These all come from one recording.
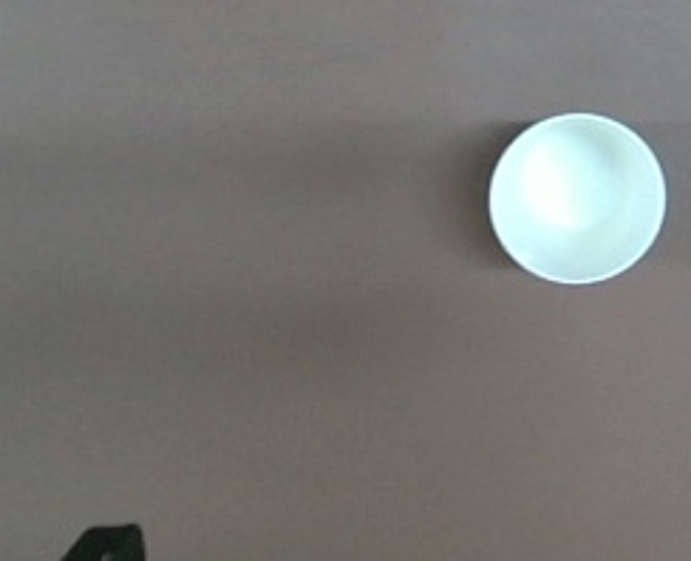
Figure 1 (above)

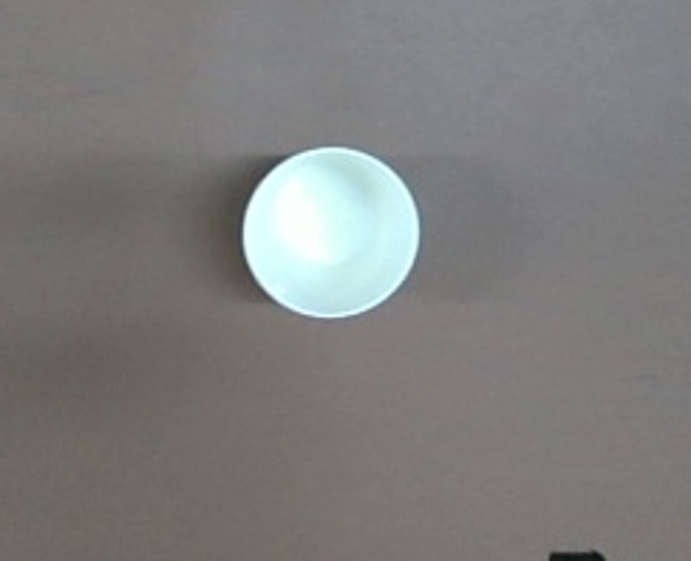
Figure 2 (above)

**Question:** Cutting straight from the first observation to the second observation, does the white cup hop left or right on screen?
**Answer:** left

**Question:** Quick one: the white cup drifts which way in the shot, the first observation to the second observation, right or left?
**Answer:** left

